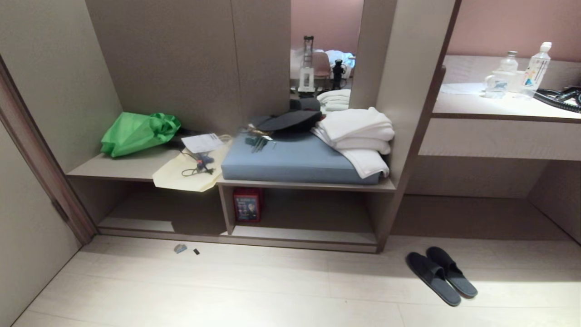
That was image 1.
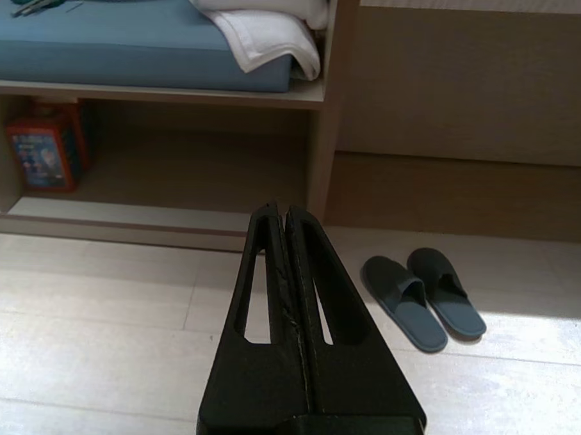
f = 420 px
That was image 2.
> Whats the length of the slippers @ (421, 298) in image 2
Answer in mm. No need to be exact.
Somewhere around 261 mm.
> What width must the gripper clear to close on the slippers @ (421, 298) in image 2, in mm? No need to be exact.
102 mm, roughly.
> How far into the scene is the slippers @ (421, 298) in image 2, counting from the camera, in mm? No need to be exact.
That's 940 mm.
